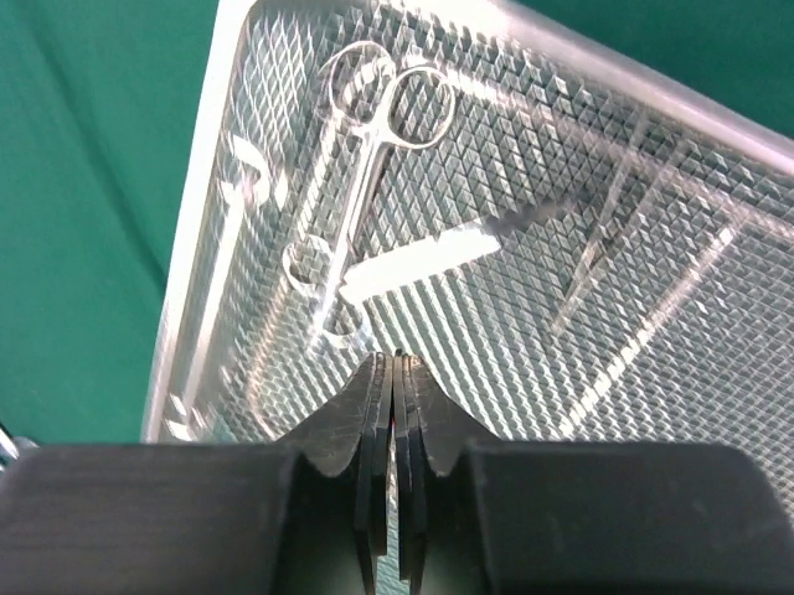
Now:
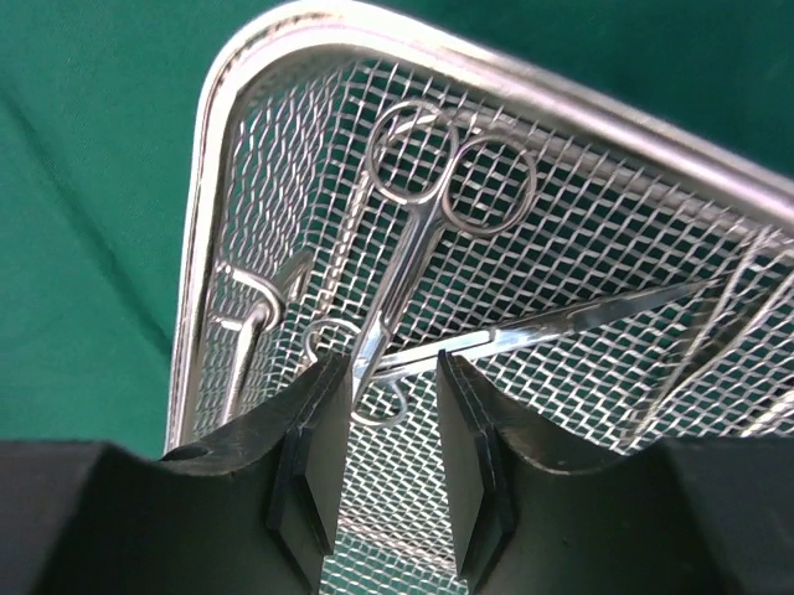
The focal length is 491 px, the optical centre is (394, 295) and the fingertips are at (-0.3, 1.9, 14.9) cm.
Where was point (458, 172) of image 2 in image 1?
[396, 101]
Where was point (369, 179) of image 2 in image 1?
[334, 111]
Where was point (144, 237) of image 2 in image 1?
[152, 174]
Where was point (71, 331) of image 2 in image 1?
[76, 265]
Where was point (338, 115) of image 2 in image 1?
[316, 56]
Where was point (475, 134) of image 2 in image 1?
[407, 67]
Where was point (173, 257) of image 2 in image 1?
[175, 191]
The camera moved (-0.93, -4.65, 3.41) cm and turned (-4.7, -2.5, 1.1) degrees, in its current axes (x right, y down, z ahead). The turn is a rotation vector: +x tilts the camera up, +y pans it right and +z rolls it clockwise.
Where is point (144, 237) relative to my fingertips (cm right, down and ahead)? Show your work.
In image 1: (152, 174)
Lens distortion: small
With the camera's turn undone = (152, 174) rotated by (4.7, 2.5, -1.1) degrees = (170, 138)
Shift in y = 138 - 237 = -99 px
Pixels from centre = 138 - 295 = -157 px
Depth = (focal length × move down - pixels from centre × move ahead) / shift = (491 × (-4.65) - (-157) × 3.41) / (-99) = (-2283.15 - (-535.37)) / (-99) = -1747.78 / (-99) = 17.7 cm
Right of the camera = (x - centre x) × depth / focal length = (144 - 394) × 17.7 / 491 = -9.0 cm
Down from the camera = (y - centre y) × depth / focal length = (237 - 295) × 17.7 / 491 = -2.1 cm
Offset = (right, down, depth) - fingertips = (-9.0, -2.1, 17.7) - (-0.3, 1.9, 14.9) = (-8.7, -4.0, 2.8) cm
Would the fingertips close on that exact spot? no
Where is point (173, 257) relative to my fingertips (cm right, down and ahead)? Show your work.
In image 1: (175, 191)
Lens distortion: small
With the camera's turn undone = (175, 191) rotated by (4.7, 2.5, -1.1) degrees = (194, 155)
Shift in y = 155 - 257 = -102 px
Pixels from centre = 155 - 295 = -140 px
Depth = (focal length × move down - pixels from centre × move ahead) / shift = (491 × (-4.65) - (-140) × 3.41) / (-102) = (-2283.15 - (-477.4)) / (-102) = -1805.75 / (-102) = 17.7 cm
Right of the camera = (x - centre x) × depth / focal length = (173 - 394) × 17.7 / 491 = -8.0 cm
Down from the camera = (y - centre y) × depth / focal length = (257 - 295) × 17.7 / 491 = -1.4 cm
Offset = (right, down, depth) - fingertips = (-8.0, -1.4, 17.7) - (-0.3, 1.9, 14.9) = (-7.7, -3.3, 2.8) cm
Would the fingertips close on that exact spot? no
